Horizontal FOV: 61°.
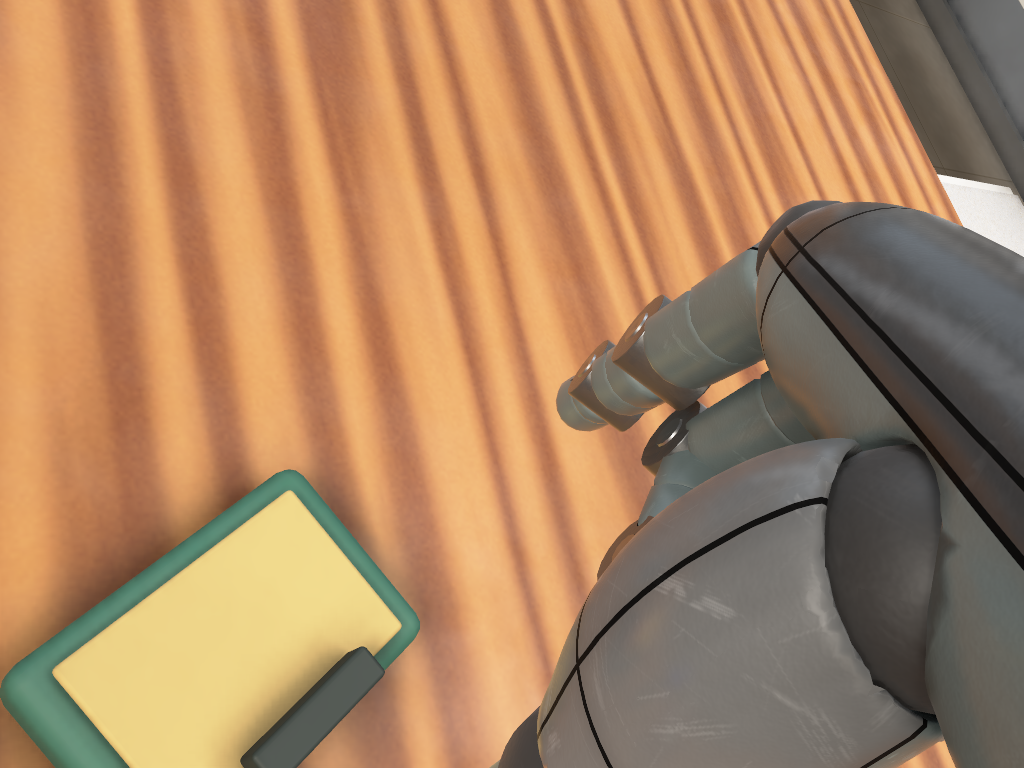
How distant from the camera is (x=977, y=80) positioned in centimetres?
324.0

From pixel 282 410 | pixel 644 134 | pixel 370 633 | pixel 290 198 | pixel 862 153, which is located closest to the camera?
pixel 370 633

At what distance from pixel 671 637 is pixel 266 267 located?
37.1cm

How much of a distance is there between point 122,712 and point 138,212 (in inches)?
8.76

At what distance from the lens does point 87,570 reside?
1.078ft

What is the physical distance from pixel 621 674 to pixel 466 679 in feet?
1.037

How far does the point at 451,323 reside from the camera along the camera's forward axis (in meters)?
0.475

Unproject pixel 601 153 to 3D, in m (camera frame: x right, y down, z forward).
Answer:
(0.063, -0.161, 0.613)

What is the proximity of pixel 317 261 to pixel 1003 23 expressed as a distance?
3.588 m

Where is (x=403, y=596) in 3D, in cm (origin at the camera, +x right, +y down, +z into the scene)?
(-4.9, 9.5, 39.3)

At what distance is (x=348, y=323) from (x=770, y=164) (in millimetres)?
448

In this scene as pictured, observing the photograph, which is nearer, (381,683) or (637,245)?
(381,683)

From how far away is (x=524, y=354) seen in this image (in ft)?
1.621

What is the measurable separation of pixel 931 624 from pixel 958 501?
0.011 meters

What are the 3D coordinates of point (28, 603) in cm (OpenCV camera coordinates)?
(-17.3, 7.9, 31.4)

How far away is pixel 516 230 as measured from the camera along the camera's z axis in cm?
53.3

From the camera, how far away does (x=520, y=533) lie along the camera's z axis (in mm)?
442

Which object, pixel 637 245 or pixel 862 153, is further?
pixel 862 153

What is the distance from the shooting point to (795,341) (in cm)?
11.4

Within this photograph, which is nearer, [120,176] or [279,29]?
[120,176]

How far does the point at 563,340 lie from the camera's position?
516 millimetres

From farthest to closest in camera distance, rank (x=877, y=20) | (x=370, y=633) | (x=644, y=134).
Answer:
(x=877, y=20), (x=644, y=134), (x=370, y=633)

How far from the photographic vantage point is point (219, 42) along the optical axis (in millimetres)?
469
